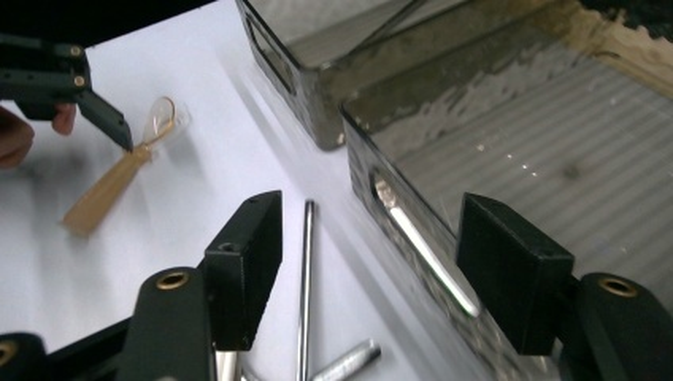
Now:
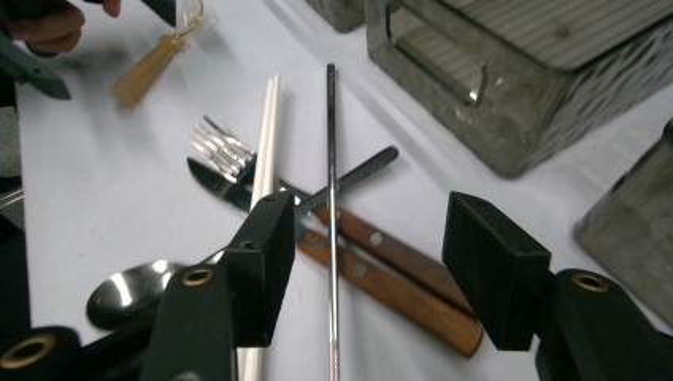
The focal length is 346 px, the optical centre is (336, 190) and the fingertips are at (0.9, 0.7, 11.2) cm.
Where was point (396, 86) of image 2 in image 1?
[381, 234]
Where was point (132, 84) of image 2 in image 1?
[86, 214]
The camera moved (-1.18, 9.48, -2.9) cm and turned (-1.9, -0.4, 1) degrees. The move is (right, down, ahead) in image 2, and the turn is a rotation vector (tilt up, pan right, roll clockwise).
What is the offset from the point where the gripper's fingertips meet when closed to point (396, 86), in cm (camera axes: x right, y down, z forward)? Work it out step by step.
Same point in image 1: (381, 234)
Lens distortion: small
With the camera's turn undone = (381, 234) rotated by (1.9, 0.4, -1) degrees = (384, 222)
Parallax in y = 222 - 86 = 136 px
Pixels from centre = 222 - 190 = 32 px
Depth = (focal length × move down - pixels from centre × move ahead) / parallax = (346 × 9.48 - 32 × (-2.9)) / 136 = (3280.08 - (-92.8)) / 136 = 3372.88 / 136 = 24.8 cm
Right of the camera = (x - centre x) × depth / focal length = (396 - 336) × 24.8 / 346 = 4.3 cm
Down from the camera = (y - centre y) × depth / focal length = (86 - 190) × 24.8 / 346 = -7.5 cm
Offset = (right, down, depth) - fingertips = (4.3, -7.5, 24.8) - (0.9, 0.7, 11.2) = (3.4, -8.2, 13.6) cm
Would the fingertips close on that exact spot? no
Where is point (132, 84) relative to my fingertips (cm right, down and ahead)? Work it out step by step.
Same point in image 1: (86, 214)
Lens distortion: small
With the camera's turn undone = (86, 214) rotated by (1.9, 0.4, -1) degrees = (90, 207)
Parallax in y = 207 - 84 = 123 px
Pixels from centre = 207 - 190 = 17 px
Depth = (focal length × move down - pixels from centre × move ahead) / parallax = (346 × 9.48 - 17 × (-2.9)) / 123 = (3280.08 - (-49.3)) / 123 = 3329.38 / 123 = 27.1 cm
Right of the camera ≈ -16.1 cm
Down from the camera ≈ -8.4 cm
Offset = (right, down, depth) - fingertips = (-16.1, -8.4, 27.1) - (0.9, 0.7, 11.2) = (-17.0, -9.1, 15.9) cm
Would the fingertips close on that exact spot? no
